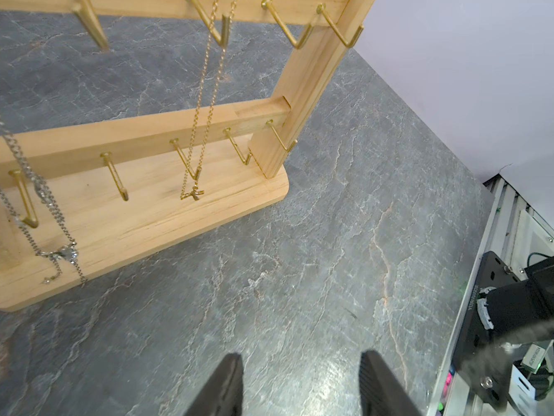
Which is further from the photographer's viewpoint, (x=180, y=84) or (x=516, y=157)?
(x=516, y=157)

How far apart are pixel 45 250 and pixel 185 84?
21.8 centimetres

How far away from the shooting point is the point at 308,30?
183 millimetres

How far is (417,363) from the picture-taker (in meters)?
0.28

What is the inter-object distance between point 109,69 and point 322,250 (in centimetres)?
28.8

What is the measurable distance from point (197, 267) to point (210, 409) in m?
0.18

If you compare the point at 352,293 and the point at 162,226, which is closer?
the point at 162,226

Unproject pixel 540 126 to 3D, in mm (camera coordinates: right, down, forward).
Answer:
(469, -136, 463)

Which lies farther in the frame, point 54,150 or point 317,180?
point 317,180

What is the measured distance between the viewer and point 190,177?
0.871 feet

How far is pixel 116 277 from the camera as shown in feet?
0.73

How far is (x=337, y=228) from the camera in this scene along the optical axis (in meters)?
0.32

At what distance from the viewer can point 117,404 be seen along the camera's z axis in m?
0.19

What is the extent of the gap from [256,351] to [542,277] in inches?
11.37

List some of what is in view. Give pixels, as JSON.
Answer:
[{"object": "gold chain", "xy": [200, 92]}, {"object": "silver chain", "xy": [42, 189]}]

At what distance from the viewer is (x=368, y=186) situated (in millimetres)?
374

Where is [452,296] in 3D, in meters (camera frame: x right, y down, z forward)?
(0.222, 0.105, 0.338)

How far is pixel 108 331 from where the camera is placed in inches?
8.04
